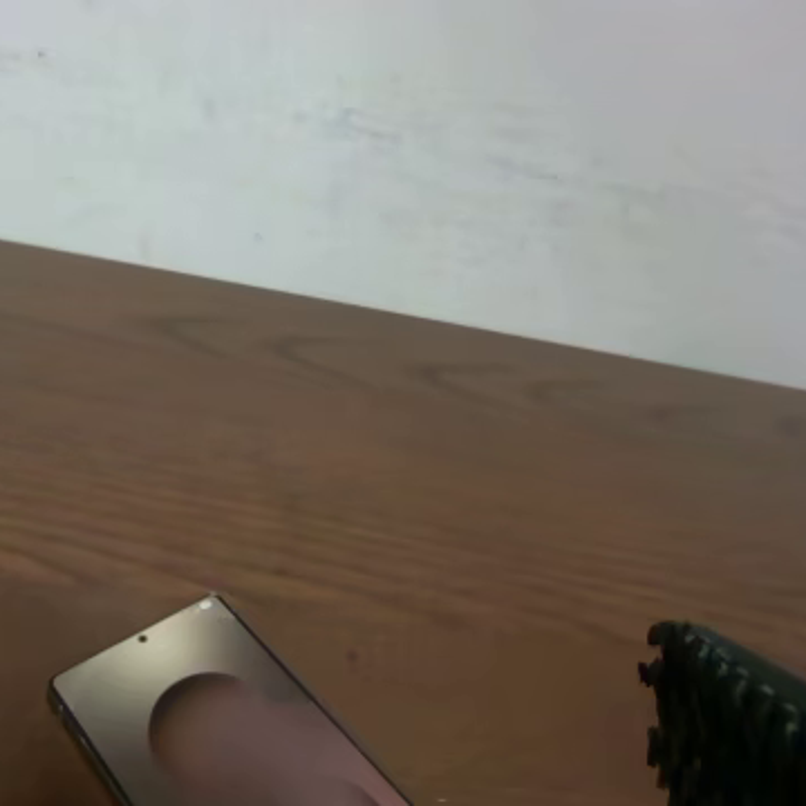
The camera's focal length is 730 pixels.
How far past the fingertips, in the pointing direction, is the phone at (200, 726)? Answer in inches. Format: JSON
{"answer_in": 4.3}
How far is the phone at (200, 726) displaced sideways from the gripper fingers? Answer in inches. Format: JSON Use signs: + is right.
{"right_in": -1.5}
